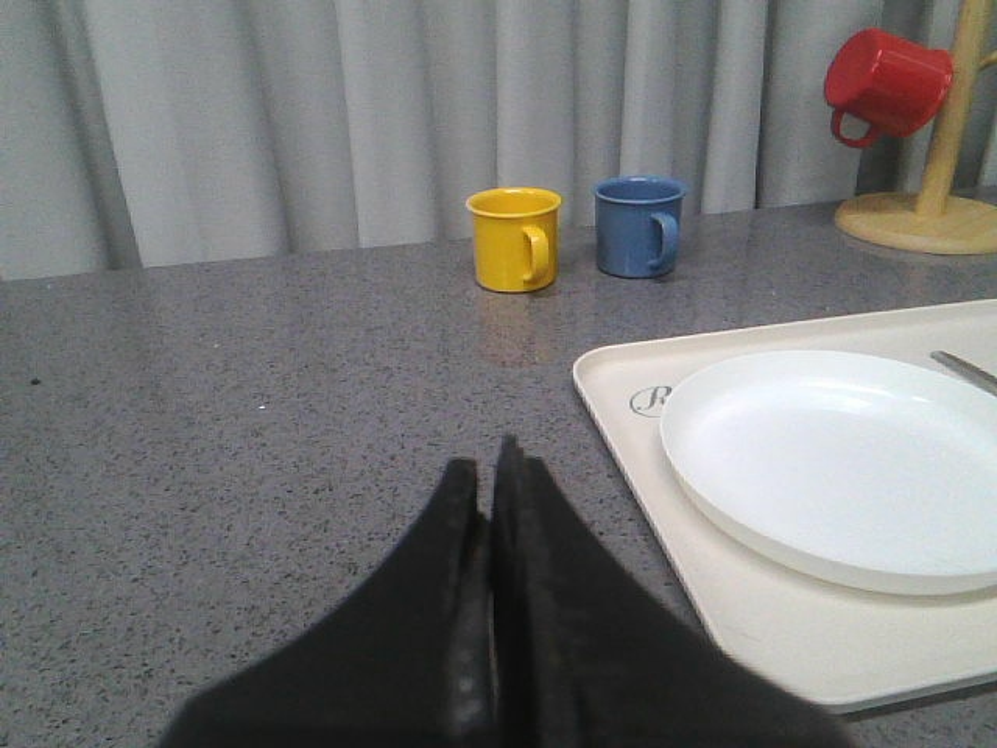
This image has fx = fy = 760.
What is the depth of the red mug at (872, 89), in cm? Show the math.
True size ≈ 9.3 cm
Endpoints: (828, 75), (937, 111)
Size in the image = √((937 - 828)² + (111 - 75)²) = 115 px
Distance = focal length · true size / size in the image = 760 · 9.3 / 115 = 61.5 cm
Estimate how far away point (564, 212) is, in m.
0.76
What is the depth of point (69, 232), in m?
0.68
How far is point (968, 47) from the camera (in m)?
0.64
